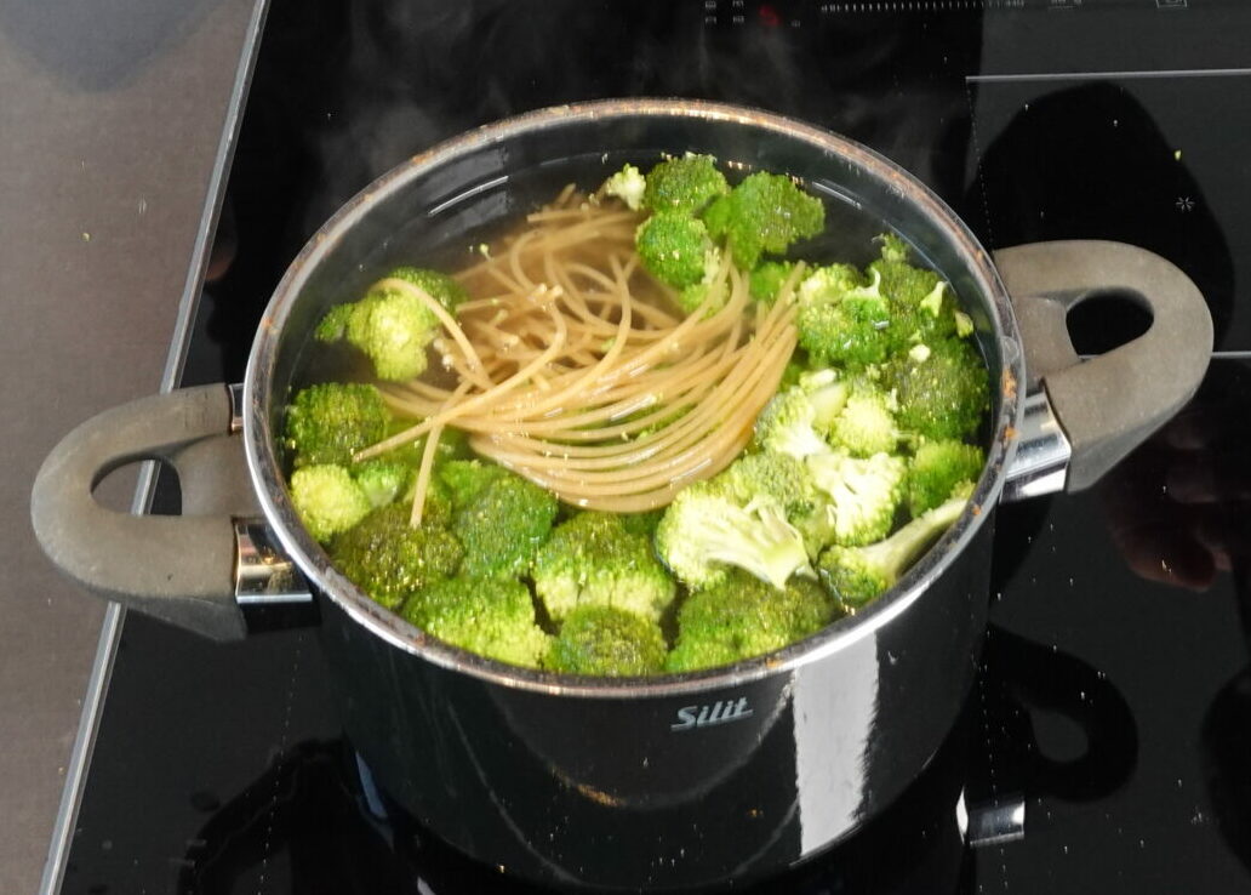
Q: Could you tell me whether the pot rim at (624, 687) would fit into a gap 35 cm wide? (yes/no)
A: Yes.
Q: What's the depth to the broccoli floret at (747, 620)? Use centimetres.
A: 55.0 cm.
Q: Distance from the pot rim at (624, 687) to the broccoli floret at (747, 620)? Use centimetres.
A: 6.3 cm.
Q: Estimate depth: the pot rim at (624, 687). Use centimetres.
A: 49.7 cm.
